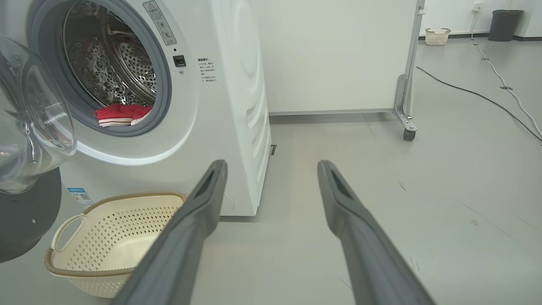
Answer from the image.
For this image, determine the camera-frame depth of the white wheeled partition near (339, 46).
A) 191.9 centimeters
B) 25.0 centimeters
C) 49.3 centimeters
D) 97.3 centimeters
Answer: D
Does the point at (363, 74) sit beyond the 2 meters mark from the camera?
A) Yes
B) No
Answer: B
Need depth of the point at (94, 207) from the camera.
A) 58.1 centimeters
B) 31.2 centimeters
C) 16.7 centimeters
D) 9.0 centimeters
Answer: A
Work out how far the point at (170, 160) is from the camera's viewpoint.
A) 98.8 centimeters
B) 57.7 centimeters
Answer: B
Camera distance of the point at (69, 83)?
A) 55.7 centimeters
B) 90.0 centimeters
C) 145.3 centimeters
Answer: A
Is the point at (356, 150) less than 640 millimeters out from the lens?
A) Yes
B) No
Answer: B
